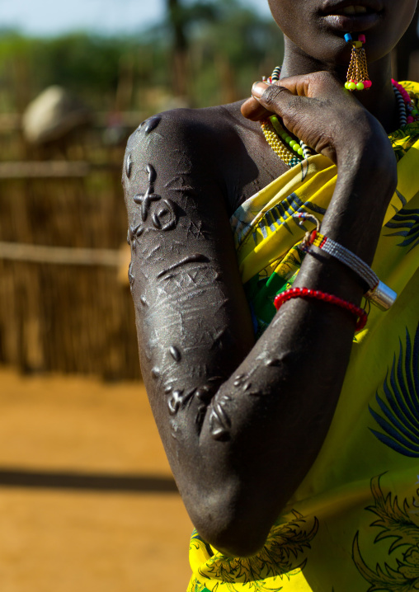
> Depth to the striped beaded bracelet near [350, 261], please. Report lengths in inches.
29.9 inches
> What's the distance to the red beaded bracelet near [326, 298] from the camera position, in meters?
0.752 meters
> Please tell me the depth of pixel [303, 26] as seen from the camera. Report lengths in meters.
0.842 meters
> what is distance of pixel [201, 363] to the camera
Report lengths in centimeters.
77.4 centimeters
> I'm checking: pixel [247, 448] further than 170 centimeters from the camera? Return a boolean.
False
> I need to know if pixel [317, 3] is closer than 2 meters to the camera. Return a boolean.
True
